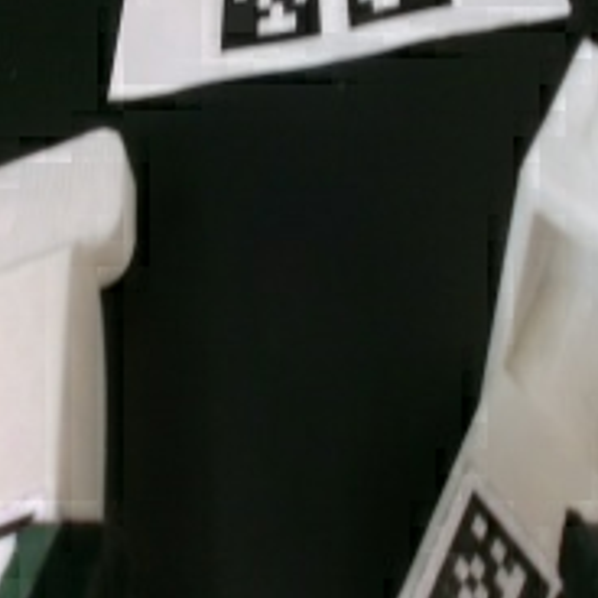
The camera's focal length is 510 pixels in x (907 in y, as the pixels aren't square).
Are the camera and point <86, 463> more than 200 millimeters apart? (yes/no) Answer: no
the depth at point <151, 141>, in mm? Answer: 229 millimeters
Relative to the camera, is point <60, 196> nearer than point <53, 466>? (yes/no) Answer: no
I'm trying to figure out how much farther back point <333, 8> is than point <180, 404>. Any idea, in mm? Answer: 69 millimeters
